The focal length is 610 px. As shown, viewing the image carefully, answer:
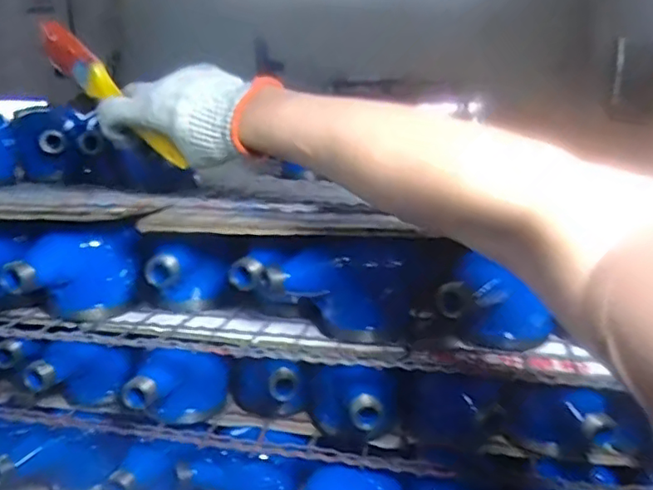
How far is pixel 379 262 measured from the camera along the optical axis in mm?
483

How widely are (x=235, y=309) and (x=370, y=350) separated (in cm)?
14.0

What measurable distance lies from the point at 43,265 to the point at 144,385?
0.436 ft

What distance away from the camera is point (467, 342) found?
49.0 cm

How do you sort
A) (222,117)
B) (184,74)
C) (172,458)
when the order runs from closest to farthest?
1. (222,117)
2. (184,74)
3. (172,458)

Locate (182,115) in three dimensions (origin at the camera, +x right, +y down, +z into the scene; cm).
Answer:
(-10.9, -9.8, 46.0)

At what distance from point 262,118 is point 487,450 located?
0.34 metres

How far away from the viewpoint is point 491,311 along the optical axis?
1.558ft

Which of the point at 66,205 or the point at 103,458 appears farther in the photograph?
the point at 103,458

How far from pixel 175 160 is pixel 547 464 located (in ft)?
1.30

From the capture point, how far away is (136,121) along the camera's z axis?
0.48 meters

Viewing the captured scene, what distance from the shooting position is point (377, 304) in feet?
1.61

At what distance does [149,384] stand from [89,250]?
0.417ft

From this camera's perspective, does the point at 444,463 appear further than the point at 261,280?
Yes

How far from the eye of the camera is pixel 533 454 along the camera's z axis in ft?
1.65

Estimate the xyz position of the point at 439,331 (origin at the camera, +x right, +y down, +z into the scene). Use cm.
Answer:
(9.3, 7.2, 50.3)

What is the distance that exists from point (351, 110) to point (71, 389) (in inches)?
15.61

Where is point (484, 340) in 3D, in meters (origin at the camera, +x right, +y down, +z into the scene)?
(0.124, 0.075, 0.476)

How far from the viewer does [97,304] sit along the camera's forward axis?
0.53 metres

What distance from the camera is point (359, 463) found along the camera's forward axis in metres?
0.49

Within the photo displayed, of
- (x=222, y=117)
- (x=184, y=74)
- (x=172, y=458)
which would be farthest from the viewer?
(x=172, y=458)

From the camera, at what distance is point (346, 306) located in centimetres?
48.8

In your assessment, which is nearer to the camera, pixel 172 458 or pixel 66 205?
pixel 66 205
